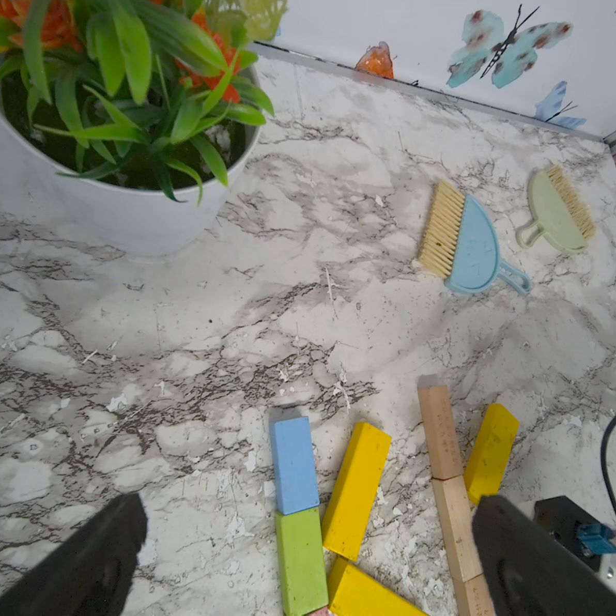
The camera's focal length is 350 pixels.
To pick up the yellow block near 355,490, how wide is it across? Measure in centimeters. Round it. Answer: 3
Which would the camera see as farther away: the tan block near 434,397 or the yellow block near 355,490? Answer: tan block
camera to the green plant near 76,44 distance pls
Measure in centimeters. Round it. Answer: 13
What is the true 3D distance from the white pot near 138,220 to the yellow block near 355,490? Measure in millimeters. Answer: 232
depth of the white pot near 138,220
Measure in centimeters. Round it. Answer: 18
